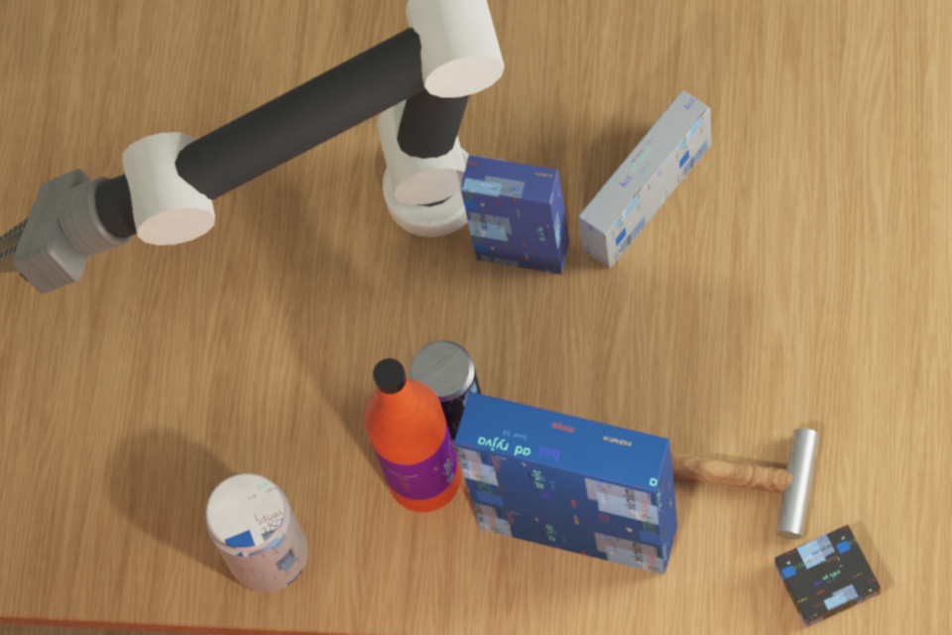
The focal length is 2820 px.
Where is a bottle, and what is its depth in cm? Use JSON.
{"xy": [412, 440], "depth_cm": 271.4}
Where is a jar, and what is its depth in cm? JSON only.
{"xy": [256, 532], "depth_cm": 274.9}
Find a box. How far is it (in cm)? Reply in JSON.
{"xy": [827, 575], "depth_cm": 280.1}
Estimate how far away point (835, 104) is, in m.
3.026
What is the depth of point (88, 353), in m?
2.998
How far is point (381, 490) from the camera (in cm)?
290.9
